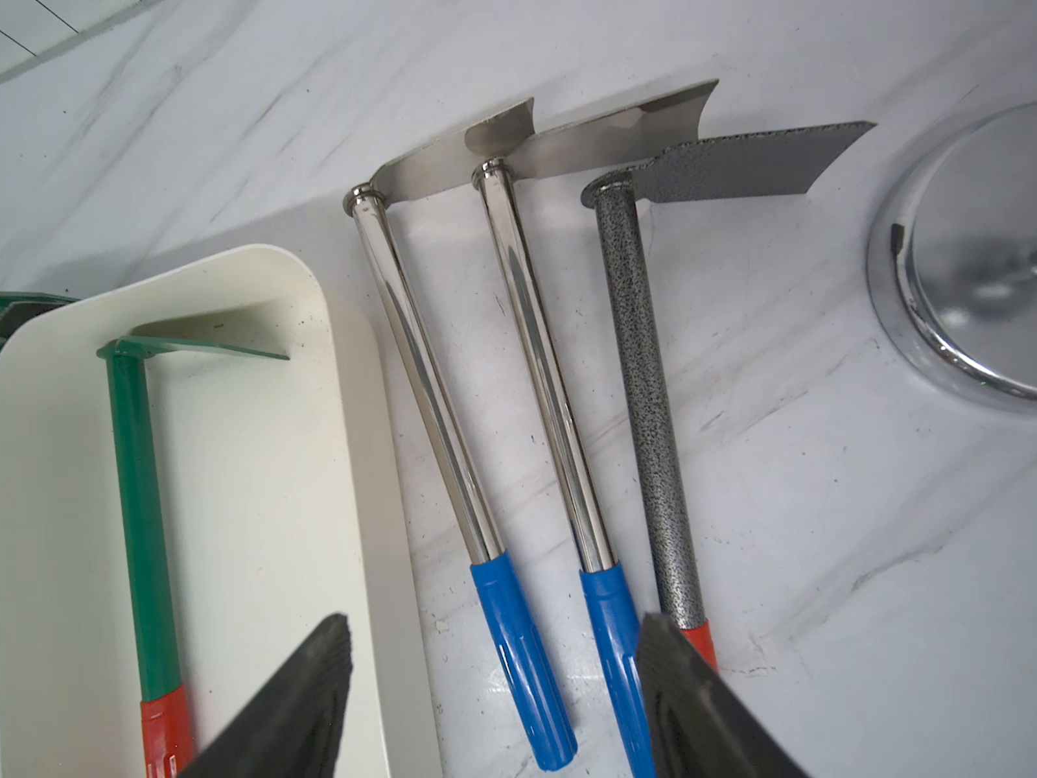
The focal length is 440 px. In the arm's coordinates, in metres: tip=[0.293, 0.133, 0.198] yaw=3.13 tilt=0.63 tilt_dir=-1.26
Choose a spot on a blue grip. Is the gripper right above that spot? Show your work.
Blue grip: pixel (522, 659)
Spot straight below the gripper: (567, 518)
Gap right in the picture ≈ -0.025 m
Gap up in the picture ≈ -0.072 m
Picture right, in the arm's axes = (cos(yaw), sin(yaw)) = (cos(3.13), sin(3.13)) = (-1.000, 0.012)
Picture up, in the arm's axes = (-sin(yaw), cos(yaw)) = (-0.012, -1.000)
Move = gap right × picture right + gap up × picture up = -0.025 × (-1.000, 0.012) + (-0.072) × (-0.012, -1.000) = (0.026, 0.072) m
Goal = tip + move = (0.293, 0.133) + (0.026, 0.072) = (0.319, 0.205) m
Distance to move = √(0.026² + 0.072²) = 0.077 m
Lined up (within 0.02 m)? 0.077 ≥ 0.02, so no
